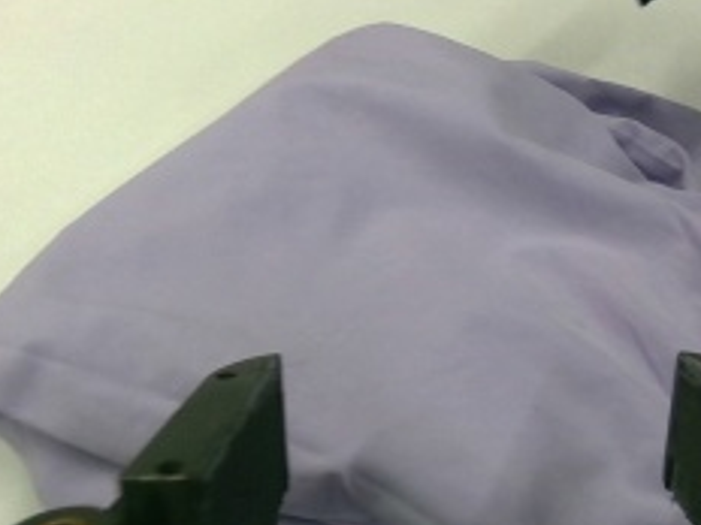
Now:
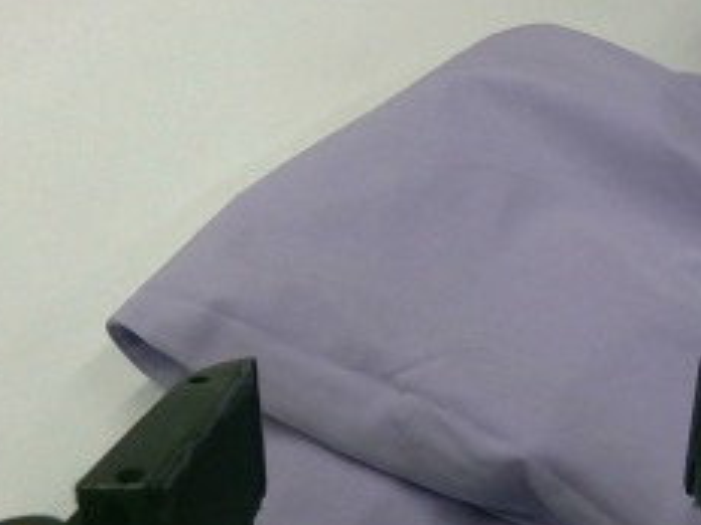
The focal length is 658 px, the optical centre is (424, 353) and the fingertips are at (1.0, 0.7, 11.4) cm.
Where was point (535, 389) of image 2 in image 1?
[357, 397]
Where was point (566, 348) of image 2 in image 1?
[392, 352]
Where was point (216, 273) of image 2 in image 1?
[34, 313]
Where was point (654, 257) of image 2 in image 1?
[487, 250]
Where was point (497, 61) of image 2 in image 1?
[331, 66]
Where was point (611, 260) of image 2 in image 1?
[444, 257]
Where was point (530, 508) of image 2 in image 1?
[356, 515]
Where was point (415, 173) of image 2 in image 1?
[247, 188]
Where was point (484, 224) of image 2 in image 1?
[319, 234]
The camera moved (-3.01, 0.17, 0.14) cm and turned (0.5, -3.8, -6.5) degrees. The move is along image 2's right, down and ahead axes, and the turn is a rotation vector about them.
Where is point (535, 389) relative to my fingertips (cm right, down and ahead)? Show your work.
In image 1: (357, 397)
Lens distortion: small
Without the rotation = (357, 397) rotated by (-0.5, 3.8, 6.5) degrees = (396, 397)
Disparity in x = 396 - 535 = -139 px
Pixels from centre = 396 - 424 = -28 px
Depth = (focal length × move right - pixels from centre × move ahead) / disparity = (658 × (-3.01) - (-28) × 0.14) / (-139) = (-1980.58 - (-3.92)) / (-139) = -1976.66 / (-139) = 14.2 cm
Right of the camera = (x - centre x) × depth / focal length = (535 - 424) × 14.2 / 658 = 2.4 cm
Down from the camera = (y - centre y) × depth / focal length = (389 - 353) × 14.2 / 658 = 0.8 cm
From the fingertips = (right, down, depth) - fingertips = (2.4, 0.8, 14.2) - (1.0, 0.7, 11.4) = (1.4, 0.1, 2.8) cm
Between the fingers? no
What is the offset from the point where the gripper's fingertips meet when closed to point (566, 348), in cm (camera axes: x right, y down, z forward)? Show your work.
In image 1: (392, 352)
Lens distortion: small
Without the rotation = (392, 352) rotated by (-0.5, 3.8, 6.5) degrees = (436, 357)
Disparity in x = 436 - 566 = -130 px
Pixels from centre = 436 - 424 = 12 px
Depth = (focal length × move right - pixels from centre × move ahead) / disparity = (658 × (-3.01) - 12 × 0.14) / (-130) = (-1980.58 - 1.68) / (-130) = -1982.26 / (-130) = 15.2 cm
Right of the camera = (x - centre x) × depth / focal length = (566 - 424) × 15.2 / 658 = 3.3 cm
Down from the camera = (y - centre y) × depth / focal length = (348 - 353) × 15.2 / 658 = -0.1 cm
From the fingertips = (right, down, depth) - fingertips = (3.3, -0.1, 15.2) - (1.0, 0.7, 11.4) = (2.3, -0.8, 3.8) cm
Between the fingers? no
